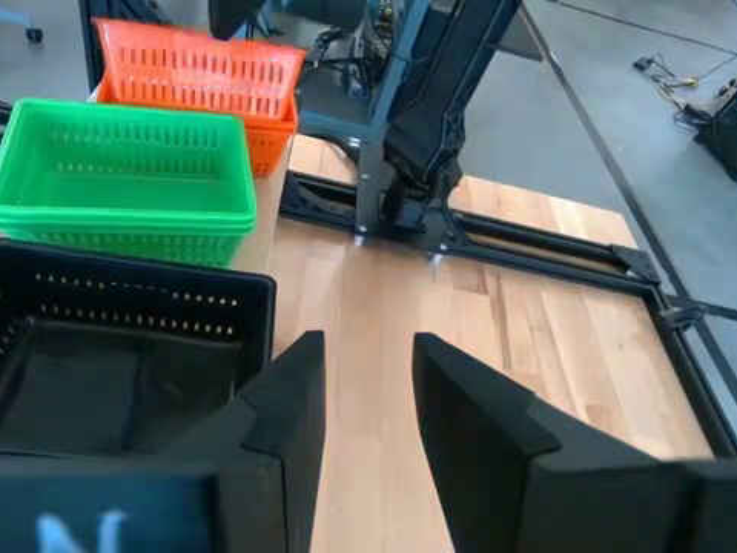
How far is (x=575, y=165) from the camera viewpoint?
289.9 centimetres

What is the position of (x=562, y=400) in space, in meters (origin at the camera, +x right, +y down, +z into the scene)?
(0.215, 0.138, 0.569)

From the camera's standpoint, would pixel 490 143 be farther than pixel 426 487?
Yes

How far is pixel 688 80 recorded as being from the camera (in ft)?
14.06

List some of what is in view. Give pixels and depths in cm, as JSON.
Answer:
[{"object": "green basket", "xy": [123, 160], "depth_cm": 35.5}, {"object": "black basket", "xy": [71, 354], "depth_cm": 27.4}]

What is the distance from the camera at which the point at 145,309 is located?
0.28 m

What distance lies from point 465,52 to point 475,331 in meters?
0.31

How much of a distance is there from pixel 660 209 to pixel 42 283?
10.313 ft

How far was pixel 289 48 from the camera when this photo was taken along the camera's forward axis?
1.451ft

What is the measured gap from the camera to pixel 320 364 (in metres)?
0.09

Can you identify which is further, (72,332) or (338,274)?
(338,274)

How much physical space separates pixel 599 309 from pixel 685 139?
3.62m

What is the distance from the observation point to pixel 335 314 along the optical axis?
552 millimetres

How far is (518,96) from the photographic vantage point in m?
3.33

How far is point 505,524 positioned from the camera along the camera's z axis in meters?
0.07

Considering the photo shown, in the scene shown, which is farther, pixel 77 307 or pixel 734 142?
pixel 734 142

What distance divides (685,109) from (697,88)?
0.65 metres

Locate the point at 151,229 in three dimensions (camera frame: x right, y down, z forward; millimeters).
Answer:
(-131, -28, 287)
